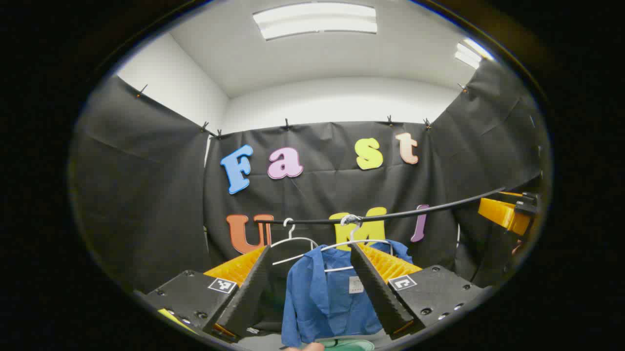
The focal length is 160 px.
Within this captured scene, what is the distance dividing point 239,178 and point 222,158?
243 millimetres

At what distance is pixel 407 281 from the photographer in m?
0.061

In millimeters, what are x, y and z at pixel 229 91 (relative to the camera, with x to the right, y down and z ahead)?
(-1439, -1729, 2033)

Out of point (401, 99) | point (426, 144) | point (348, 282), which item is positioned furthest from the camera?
point (401, 99)

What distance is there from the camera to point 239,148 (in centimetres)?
99.8

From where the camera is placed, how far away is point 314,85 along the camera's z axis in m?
2.069

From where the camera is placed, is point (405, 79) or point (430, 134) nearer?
point (430, 134)

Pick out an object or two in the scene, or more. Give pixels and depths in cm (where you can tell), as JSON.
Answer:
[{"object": "black rail", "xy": [390, 215], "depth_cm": 35.6}, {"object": "hamper", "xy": [349, 344]}, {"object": "blue shirt", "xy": [324, 298]}, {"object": "white hanger", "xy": [342, 243]}]

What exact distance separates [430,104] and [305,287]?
7.946ft

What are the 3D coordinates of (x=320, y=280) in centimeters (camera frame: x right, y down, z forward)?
(2.1, 29.1, 31.3)

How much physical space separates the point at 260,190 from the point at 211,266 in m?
0.651

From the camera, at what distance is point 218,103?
1871 millimetres

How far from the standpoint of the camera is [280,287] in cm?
67.4

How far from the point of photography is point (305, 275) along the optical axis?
1.149ft

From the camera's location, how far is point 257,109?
79.47 inches

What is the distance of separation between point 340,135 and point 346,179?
0.357 metres

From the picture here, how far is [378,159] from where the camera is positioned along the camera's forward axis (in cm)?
93.6

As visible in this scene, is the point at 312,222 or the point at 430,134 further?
the point at 430,134
